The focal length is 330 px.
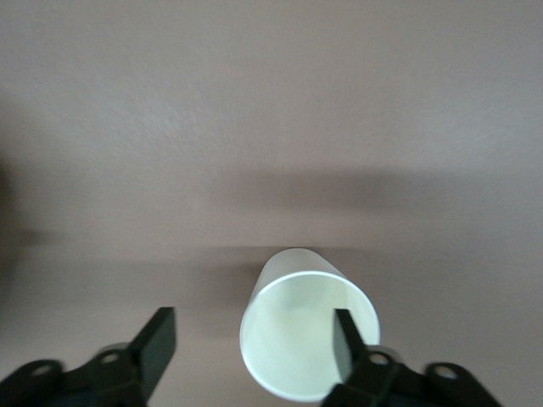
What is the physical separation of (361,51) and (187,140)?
0.463ft

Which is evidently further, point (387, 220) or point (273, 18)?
point (387, 220)

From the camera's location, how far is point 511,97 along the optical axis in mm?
243

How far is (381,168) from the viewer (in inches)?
9.77

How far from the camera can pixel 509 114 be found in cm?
24.5

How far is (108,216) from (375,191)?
0.669 ft

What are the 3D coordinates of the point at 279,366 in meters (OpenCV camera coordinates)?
(0.003, 0.095, 0.195)

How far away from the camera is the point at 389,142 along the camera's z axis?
0.24 m

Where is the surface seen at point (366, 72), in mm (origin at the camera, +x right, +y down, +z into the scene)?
(67, -98, 237)

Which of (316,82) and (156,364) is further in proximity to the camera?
(316,82)

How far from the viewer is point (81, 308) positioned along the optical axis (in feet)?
0.85

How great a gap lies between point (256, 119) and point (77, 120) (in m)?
0.13

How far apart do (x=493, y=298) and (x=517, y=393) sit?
9.1cm

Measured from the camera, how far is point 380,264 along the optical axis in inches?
10.23

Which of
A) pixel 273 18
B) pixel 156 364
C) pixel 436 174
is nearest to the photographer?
pixel 156 364

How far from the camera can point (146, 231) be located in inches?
9.87

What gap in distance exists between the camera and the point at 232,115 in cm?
23.9

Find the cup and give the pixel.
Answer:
(307, 334)
